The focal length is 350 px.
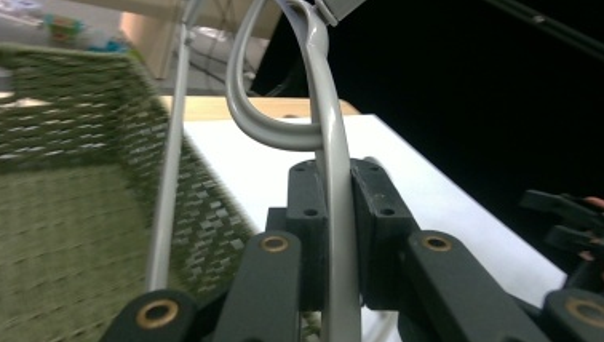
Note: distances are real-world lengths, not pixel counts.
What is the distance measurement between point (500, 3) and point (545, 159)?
501mm

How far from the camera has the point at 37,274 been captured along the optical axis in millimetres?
260

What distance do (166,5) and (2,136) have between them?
56.80 inches

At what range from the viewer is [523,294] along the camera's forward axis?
0.527 metres

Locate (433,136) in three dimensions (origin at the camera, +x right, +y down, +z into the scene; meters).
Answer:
(0.478, -0.125, 1.248)

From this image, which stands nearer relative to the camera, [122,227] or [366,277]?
[366,277]

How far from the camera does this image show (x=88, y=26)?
1.809 metres

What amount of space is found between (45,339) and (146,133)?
0.569 ft

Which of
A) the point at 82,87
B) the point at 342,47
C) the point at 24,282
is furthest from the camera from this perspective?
the point at 342,47

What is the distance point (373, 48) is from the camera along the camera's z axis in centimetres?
137.0

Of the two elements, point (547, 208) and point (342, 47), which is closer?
point (547, 208)

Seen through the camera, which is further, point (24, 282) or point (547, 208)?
point (547, 208)

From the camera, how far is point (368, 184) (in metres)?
0.090

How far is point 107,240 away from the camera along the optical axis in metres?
0.304

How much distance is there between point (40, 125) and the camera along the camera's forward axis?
31.5 centimetres

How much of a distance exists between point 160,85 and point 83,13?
27.25 inches

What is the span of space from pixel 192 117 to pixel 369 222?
50.3cm

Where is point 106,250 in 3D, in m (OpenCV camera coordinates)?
(-0.167, 0.067, 0.297)

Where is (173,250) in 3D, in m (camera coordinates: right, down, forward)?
(-0.112, 0.069, 0.305)

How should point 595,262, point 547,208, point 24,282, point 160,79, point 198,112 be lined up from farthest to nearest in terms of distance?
point 160,79
point 198,112
point 547,208
point 595,262
point 24,282

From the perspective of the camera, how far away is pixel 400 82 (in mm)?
1303

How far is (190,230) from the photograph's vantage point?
0.921 feet

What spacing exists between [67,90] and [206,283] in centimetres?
21.4
